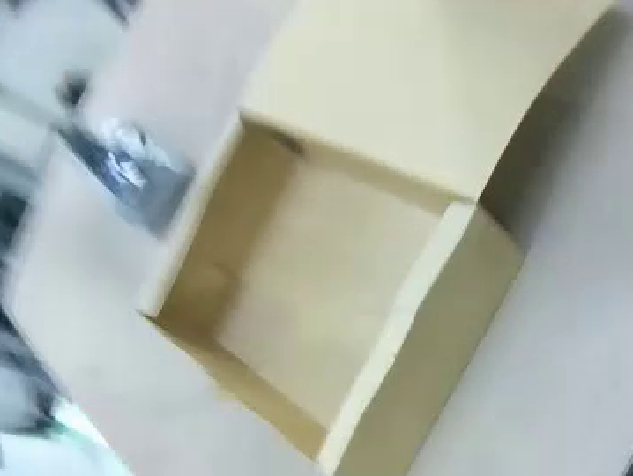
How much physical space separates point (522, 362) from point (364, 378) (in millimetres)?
109

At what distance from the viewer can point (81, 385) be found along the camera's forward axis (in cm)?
69.6

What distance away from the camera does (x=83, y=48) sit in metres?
3.054

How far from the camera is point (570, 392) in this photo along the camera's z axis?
1.194 ft

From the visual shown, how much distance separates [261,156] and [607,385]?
330 mm

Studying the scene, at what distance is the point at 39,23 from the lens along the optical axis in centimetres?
368.3

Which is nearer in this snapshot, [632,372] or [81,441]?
[632,372]

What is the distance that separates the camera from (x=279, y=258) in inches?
21.73

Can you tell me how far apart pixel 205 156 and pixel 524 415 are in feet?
1.433

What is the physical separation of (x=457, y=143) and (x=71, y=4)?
3.646m

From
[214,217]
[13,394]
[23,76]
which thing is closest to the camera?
[214,217]

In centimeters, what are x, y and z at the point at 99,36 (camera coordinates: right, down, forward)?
(-109.1, -102.4, 298.3)

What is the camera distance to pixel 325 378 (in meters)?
0.482

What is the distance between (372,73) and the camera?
0.435m

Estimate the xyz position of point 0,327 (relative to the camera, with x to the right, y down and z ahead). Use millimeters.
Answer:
(-1174, 294, 2154)

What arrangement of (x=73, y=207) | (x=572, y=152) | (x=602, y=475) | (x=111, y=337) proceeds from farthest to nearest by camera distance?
(x=73, y=207) > (x=111, y=337) > (x=572, y=152) > (x=602, y=475)

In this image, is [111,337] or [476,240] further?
[111,337]

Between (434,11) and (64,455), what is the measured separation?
72.9 centimetres

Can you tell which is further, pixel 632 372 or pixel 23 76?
pixel 23 76

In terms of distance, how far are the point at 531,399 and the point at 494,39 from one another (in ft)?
0.765

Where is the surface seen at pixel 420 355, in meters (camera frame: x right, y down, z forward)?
(0.062, 0.070, 0.372)

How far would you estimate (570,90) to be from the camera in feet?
1.422

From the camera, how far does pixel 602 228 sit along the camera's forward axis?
38.6cm
